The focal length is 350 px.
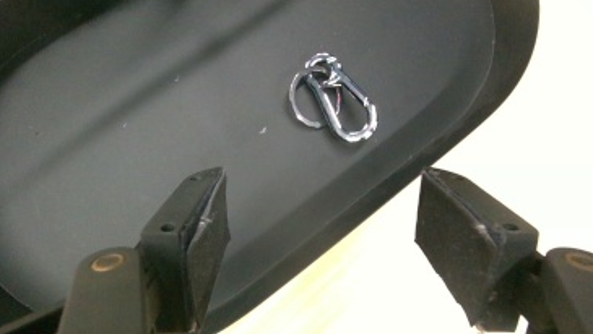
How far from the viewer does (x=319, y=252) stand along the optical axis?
0.17 meters

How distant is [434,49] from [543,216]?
0.374 feet

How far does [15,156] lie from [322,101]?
0.14 m

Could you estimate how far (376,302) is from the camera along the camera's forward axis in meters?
0.18

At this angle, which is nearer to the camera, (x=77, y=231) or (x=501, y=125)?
(x=77, y=231)

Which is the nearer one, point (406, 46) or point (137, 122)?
point (137, 122)

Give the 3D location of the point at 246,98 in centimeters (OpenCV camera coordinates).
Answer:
(-2.5, -3.4, 17.4)

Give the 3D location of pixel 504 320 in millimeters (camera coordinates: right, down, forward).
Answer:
(44, 32, 74)

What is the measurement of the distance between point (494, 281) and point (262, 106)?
13.0 centimetres

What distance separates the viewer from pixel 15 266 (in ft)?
0.49

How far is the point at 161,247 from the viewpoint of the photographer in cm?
6.8

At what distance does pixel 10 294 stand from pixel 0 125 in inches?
2.90

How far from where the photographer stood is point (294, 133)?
177 mm

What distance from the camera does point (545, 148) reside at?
20.8 centimetres

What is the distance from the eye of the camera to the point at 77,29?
0.531ft

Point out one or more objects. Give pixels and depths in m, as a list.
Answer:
- tray (147,98): 0.165 m

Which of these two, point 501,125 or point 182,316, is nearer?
point 182,316

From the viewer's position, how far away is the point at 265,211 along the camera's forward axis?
171 mm
